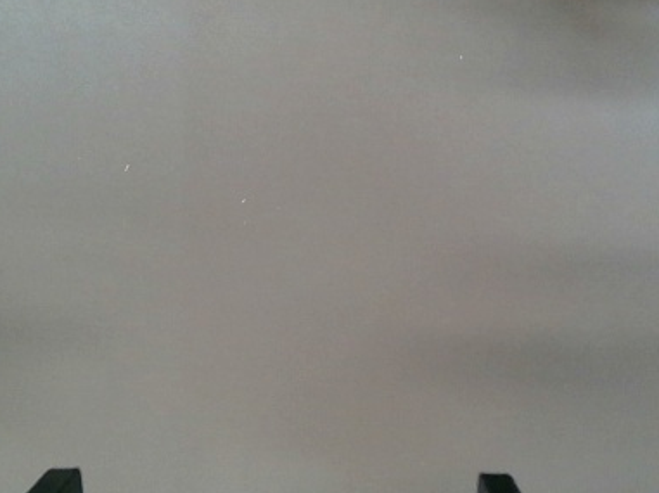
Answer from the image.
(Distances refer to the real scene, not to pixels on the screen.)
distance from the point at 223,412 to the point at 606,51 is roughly 17 in
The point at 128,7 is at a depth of 20 in.
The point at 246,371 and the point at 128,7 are 12 in apart.
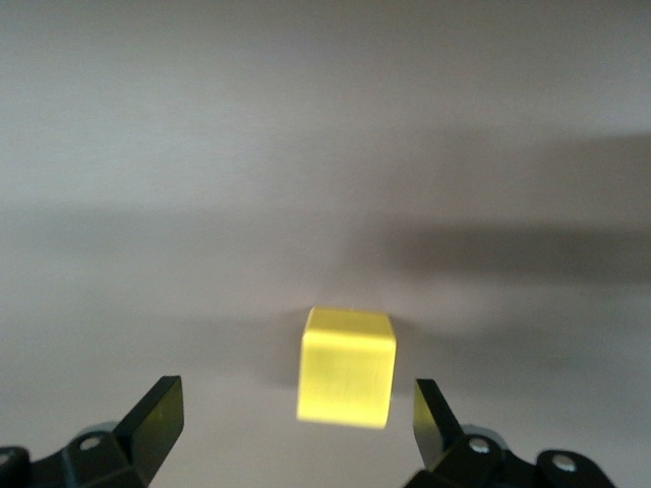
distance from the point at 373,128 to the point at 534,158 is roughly 4 in
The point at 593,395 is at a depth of 10 in.
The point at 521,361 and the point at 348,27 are 9 in apart.
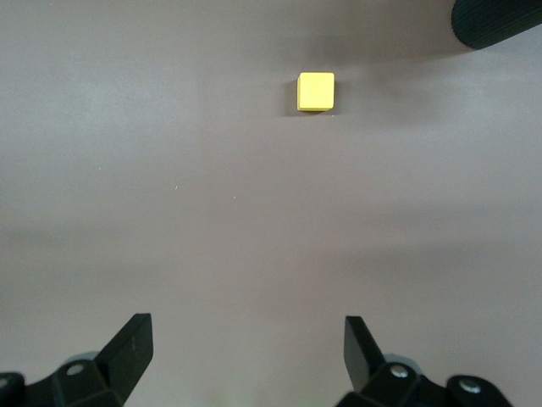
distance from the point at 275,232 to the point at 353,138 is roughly 8 in
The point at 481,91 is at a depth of 21 in.
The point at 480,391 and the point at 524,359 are 28 in apart.
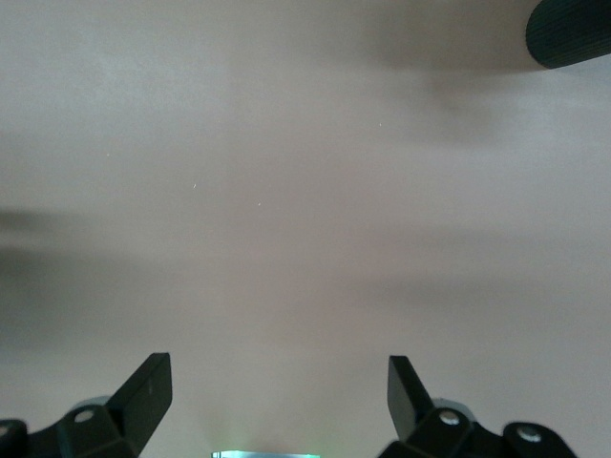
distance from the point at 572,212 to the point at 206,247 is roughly 22 in
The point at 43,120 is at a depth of 20 in.
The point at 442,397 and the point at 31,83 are 31 in apart.
